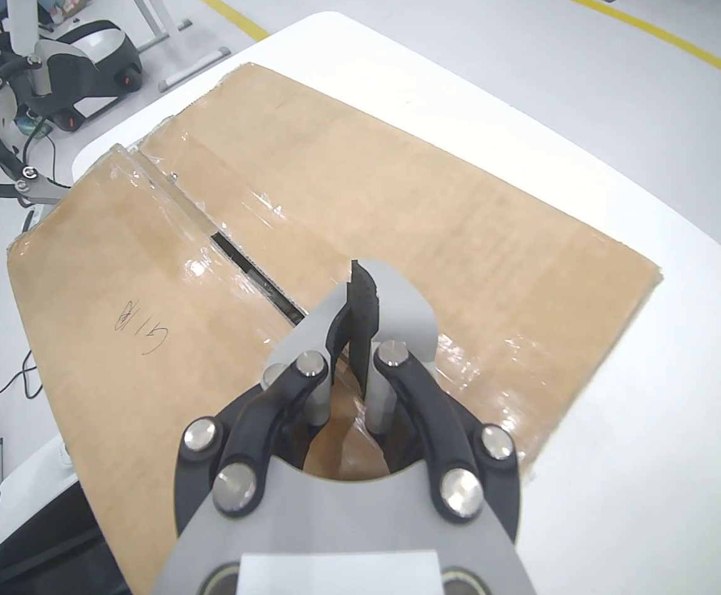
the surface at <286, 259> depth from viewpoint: 0.146 metres
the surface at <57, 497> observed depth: 0.529 metres
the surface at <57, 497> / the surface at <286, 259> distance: 0.789 metres
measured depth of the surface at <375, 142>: 0.173 metres
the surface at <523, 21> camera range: 1.417 metres
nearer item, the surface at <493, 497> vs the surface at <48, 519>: The surface at <493, 497>
